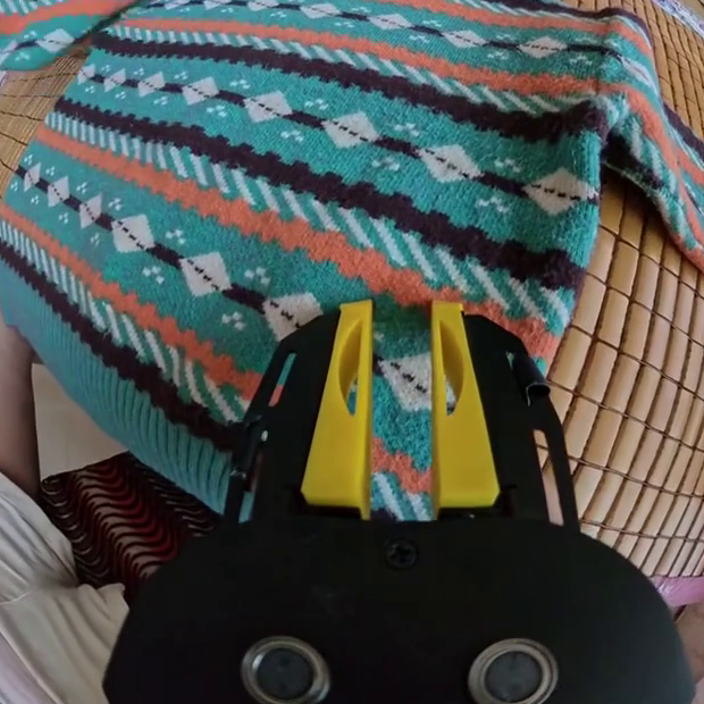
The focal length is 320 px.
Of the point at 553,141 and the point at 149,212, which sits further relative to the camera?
the point at 149,212

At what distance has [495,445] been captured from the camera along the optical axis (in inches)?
2.65

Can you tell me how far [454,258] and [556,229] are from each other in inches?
2.61

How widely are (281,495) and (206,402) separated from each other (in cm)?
14.0

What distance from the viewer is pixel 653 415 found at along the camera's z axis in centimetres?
16.9

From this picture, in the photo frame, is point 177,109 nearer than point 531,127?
No

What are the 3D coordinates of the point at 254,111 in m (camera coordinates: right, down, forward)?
(-0.081, -0.175, 0.192)

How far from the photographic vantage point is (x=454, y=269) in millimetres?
172

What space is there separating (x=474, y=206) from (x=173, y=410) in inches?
8.94

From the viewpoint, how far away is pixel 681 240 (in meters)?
0.149

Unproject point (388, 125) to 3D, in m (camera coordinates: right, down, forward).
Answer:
(0.021, -0.154, 0.181)

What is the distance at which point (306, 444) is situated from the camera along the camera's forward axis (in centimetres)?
7.5

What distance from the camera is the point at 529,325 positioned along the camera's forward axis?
0.157 meters

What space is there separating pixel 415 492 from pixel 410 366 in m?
0.072

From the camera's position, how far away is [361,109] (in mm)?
184

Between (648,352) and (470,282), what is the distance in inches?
6.20

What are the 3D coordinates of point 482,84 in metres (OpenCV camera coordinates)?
(0.093, -0.200, 0.170)

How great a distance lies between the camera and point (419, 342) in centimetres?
17.3

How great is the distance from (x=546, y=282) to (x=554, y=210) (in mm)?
47

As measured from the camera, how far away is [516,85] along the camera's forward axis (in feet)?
0.537
